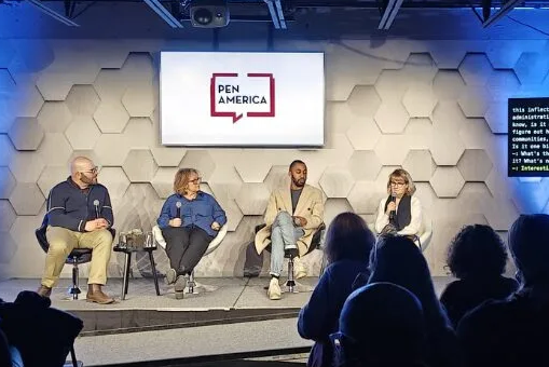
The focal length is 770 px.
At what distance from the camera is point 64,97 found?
800 cm

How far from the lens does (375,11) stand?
8.24m

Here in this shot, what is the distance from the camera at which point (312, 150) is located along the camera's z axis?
26.4ft

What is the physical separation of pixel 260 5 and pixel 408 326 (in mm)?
6923

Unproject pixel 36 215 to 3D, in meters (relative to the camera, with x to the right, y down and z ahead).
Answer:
(-2.52, 0.34, 8.01)

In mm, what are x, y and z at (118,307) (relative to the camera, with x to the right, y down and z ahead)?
(-1218, 962, 5932)

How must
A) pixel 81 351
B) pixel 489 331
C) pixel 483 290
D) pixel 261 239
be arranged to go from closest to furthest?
1. pixel 489 331
2. pixel 483 290
3. pixel 81 351
4. pixel 261 239

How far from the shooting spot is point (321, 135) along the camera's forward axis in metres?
7.97

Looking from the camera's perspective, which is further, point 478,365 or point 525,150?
point 525,150

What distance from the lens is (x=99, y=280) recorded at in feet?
20.2

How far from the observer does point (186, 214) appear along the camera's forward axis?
270 inches

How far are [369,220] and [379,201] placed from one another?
23cm

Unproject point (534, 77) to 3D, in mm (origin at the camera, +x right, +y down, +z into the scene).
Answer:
(2722, -1114, 8171)

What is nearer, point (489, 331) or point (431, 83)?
point (489, 331)

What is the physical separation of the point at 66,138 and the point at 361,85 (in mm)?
3165

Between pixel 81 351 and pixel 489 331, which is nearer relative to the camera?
pixel 489 331

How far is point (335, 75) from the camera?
26.7 feet

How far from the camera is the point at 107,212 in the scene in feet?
21.3

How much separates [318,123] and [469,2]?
1.90 m

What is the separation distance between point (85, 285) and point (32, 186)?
1.38m

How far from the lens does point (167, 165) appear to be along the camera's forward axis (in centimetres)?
801

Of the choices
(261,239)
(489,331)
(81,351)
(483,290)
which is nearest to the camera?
(489,331)

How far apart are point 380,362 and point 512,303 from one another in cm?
71
